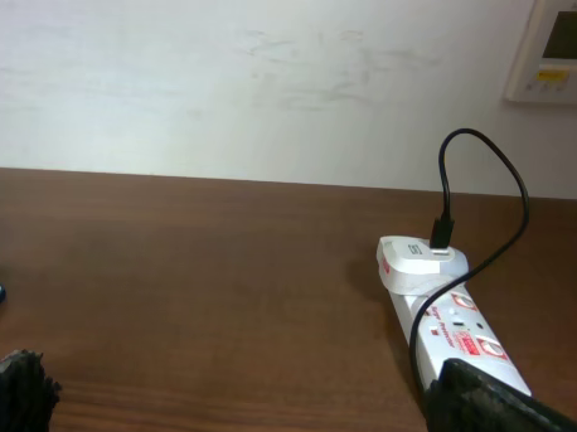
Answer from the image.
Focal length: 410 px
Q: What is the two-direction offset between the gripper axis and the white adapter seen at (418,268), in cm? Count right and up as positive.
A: 14.7, -10.5
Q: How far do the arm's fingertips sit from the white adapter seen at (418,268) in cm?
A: 29.0
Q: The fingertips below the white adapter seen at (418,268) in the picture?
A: yes
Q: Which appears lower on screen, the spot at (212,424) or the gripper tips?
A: the spot at (212,424)
